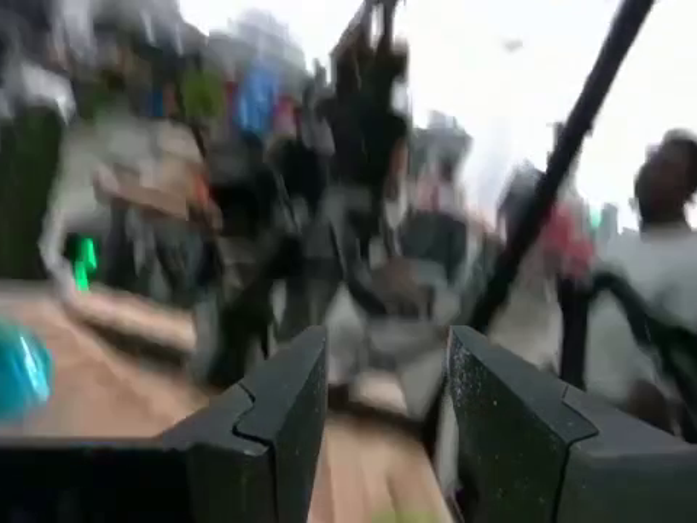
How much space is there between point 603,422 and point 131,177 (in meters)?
2.13

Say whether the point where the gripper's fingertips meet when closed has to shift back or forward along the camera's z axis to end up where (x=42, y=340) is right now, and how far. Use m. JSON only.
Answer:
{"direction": "forward", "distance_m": 0.312}

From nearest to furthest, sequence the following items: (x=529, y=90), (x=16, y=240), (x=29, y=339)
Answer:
(x=29, y=339)
(x=16, y=240)
(x=529, y=90)

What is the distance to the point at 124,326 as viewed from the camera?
30.68 inches

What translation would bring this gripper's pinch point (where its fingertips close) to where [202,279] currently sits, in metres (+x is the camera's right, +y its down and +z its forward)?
(-0.147, -0.003, 0.330)

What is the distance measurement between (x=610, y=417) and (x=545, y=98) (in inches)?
168.89

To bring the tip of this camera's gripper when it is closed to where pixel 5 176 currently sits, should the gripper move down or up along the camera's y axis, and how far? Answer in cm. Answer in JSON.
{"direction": "up", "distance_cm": 11.0}

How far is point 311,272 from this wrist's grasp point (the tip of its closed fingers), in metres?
0.34

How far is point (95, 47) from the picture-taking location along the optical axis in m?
4.17

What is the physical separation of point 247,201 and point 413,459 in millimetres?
555

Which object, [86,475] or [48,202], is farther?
[48,202]

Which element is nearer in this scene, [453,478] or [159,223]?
[453,478]

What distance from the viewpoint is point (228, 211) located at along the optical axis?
1.479ft

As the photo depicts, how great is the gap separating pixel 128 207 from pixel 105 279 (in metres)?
0.34

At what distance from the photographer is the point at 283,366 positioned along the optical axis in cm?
8.0

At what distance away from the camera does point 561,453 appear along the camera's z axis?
0.06 m

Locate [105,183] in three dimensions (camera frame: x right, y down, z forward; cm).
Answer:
(-90.3, -28.9, 174.5)

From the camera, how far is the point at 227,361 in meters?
0.74

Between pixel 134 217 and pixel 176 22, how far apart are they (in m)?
3.07

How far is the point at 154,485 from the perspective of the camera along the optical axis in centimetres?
3.4

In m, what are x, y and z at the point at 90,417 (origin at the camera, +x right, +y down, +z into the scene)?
(-0.197, 0.119, 0.357)

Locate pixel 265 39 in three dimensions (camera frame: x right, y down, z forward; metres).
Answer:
(-0.710, -1.888, 4.008)

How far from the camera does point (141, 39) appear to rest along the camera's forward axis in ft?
13.53

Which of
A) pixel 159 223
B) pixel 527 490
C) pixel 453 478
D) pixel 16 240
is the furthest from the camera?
pixel 159 223

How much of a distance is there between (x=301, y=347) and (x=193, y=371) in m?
0.72

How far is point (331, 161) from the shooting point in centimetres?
47.4
